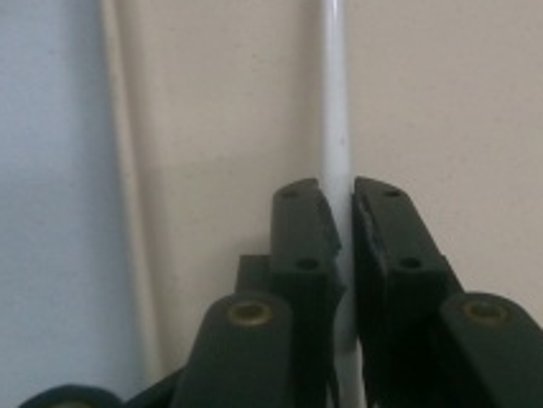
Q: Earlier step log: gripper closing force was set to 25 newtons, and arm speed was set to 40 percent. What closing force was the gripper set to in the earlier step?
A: The gripper's closing force was set to 25 newtons.
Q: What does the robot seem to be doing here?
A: Gripping a thin white stick
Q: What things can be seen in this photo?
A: A black two-fingered gripper, a thin white stick, a beige surface and a pale blue area are in view.
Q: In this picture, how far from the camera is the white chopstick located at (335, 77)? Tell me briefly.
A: That's 0.137 m.
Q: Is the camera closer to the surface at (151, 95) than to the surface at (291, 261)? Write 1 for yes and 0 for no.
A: 0
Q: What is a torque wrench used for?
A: A torque wrench is used to tighten a bolt or nut to a set amount of torque.
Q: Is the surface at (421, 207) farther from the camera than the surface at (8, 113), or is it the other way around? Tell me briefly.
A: The surface at (421, 207) is deeper.
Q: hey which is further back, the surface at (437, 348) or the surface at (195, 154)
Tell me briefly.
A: The surface at (195, 154) is further away.
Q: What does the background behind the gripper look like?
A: Plain beige surface beside a pale blue area
